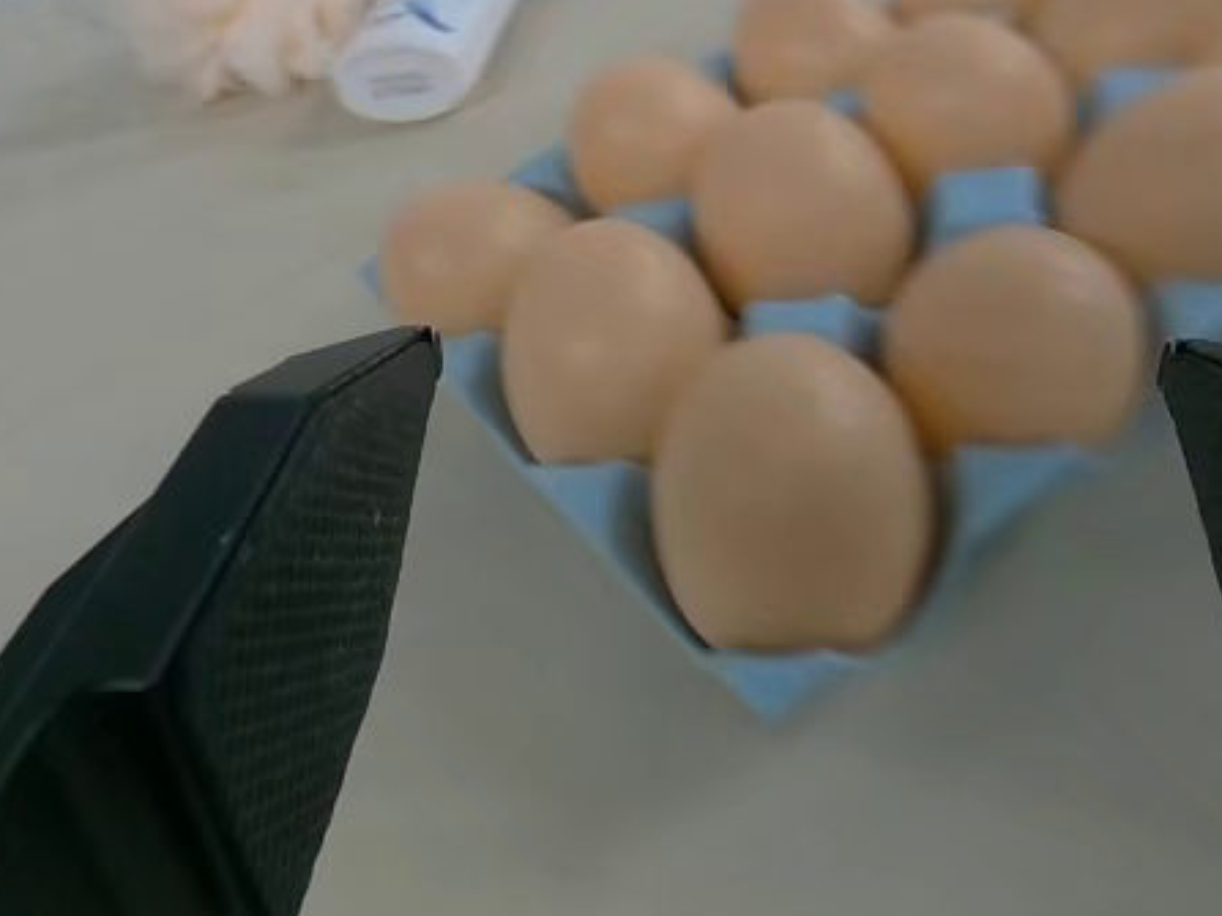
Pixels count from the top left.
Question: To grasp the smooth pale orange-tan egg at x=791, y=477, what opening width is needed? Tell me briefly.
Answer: Maybe 1.6 inches.

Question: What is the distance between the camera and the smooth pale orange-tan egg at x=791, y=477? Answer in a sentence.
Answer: The smooth pale orange-tan egg at x=791, y=477 sits about 5.7 inches away.

